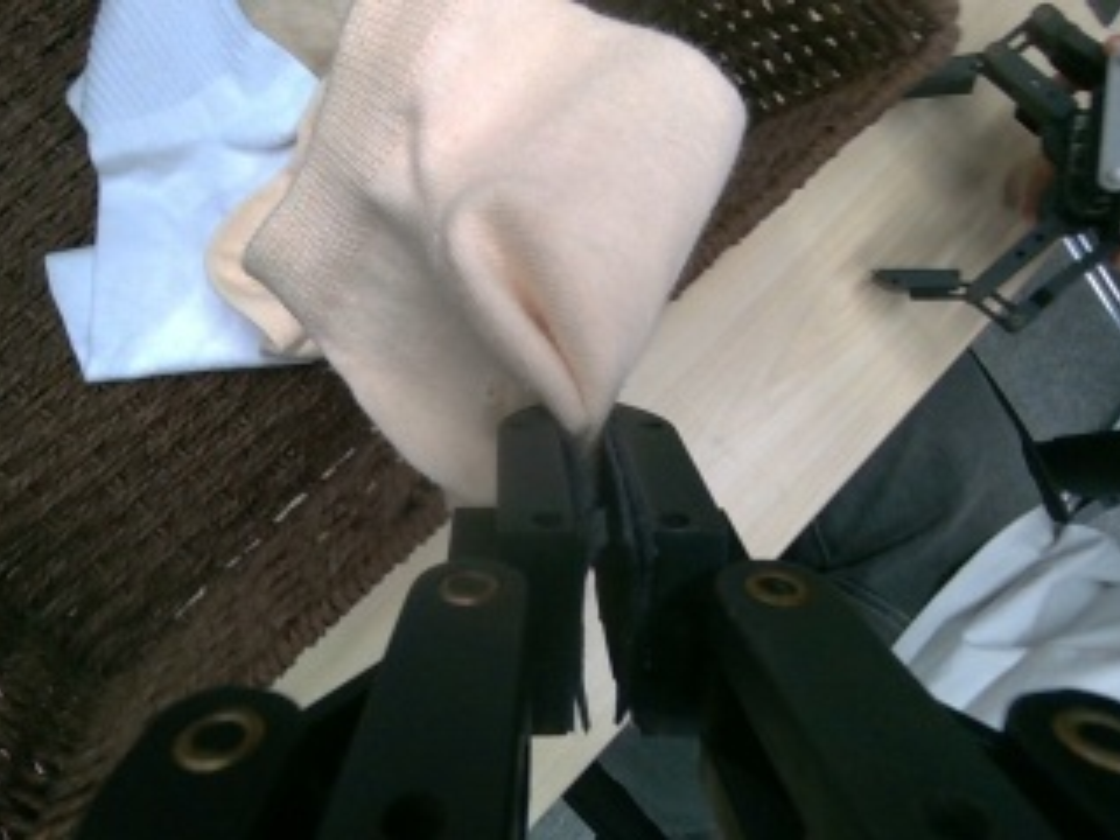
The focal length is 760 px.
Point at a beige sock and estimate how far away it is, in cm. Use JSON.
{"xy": [467, 236], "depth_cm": 10.6}
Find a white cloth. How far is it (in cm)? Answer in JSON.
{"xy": [1044, 621], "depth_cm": 48.4}
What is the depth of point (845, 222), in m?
0.387
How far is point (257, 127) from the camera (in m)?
0.280
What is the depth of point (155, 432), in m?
0.294
